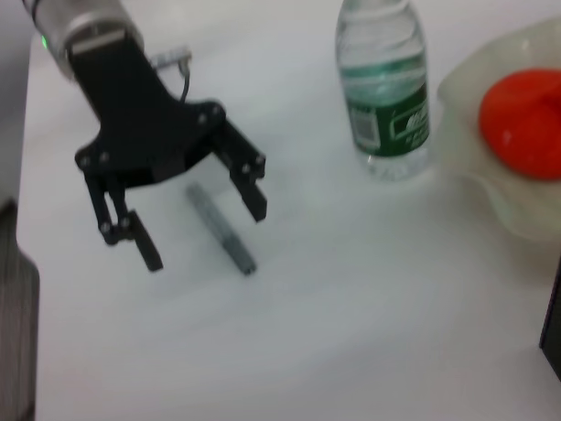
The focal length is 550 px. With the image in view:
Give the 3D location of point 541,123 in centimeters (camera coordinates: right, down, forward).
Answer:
(17.3, -5.8, 36.9)

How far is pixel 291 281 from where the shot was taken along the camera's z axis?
399 mm

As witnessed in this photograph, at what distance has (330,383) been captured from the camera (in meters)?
0.346

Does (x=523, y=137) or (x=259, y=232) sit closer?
(x=523, y=137)

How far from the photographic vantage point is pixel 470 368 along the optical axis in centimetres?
33.1

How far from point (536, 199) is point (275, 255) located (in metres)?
0.189

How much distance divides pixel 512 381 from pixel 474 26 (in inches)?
13.78

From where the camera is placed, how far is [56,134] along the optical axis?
0.586 meters

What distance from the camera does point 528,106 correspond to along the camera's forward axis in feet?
1.223

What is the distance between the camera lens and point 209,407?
0.355m

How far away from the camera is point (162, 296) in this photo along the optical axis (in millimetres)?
418

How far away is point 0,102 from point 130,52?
0.580 metres

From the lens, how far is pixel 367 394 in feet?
1.102

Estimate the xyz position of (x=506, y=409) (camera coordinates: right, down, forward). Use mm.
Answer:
(127, 112, 312)

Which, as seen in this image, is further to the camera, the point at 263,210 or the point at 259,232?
the point at 259,232

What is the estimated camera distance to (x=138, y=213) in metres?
0.481

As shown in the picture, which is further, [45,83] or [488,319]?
[45,83]

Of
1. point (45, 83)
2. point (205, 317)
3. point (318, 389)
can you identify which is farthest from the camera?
point (45, 83)

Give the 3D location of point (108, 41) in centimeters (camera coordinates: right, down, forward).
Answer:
(-11.0, -10.8, 36.0)

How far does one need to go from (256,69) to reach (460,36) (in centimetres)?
20.2

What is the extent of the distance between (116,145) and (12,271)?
4.493 feet

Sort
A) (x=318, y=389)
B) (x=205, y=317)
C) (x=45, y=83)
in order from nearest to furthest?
1. (x=318, y=389)
2. (x=205, y=317)
3. (x=45, y=83)

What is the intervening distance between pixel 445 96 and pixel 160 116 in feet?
0.691
